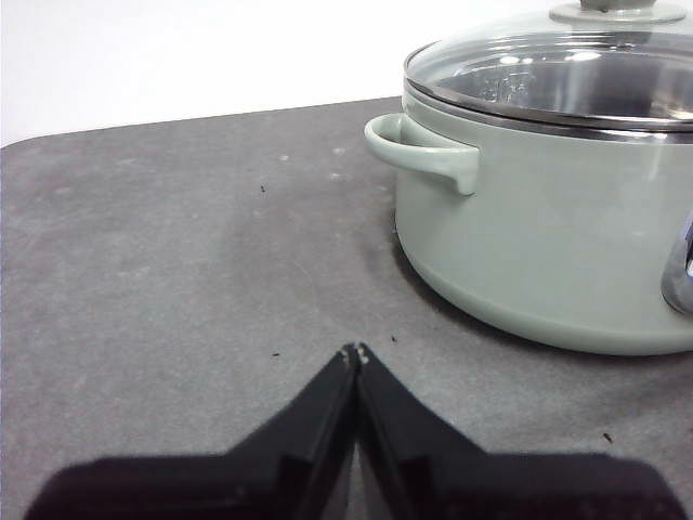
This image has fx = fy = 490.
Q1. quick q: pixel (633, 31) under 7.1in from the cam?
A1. No.

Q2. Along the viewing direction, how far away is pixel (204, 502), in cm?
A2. Roughly 5.2cm.

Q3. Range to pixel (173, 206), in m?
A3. Roughly 0.476m.

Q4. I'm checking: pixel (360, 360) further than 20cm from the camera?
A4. No.

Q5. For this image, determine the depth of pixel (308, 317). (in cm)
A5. Roughly 32.5cm.

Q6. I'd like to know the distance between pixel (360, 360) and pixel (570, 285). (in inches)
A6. Roughly 6.2in.

